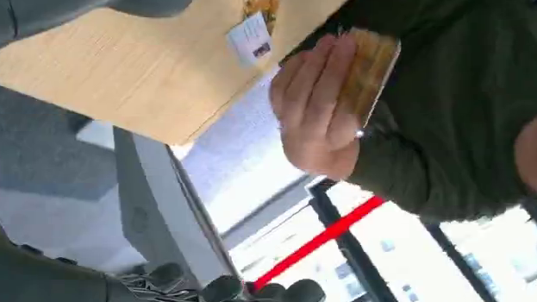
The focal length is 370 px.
### What's the grasp width for the small white tag (centimetres)?
5.0 cm

### Can you tell how far the small white tag is from the camera (centimetres)?
49.3 cm

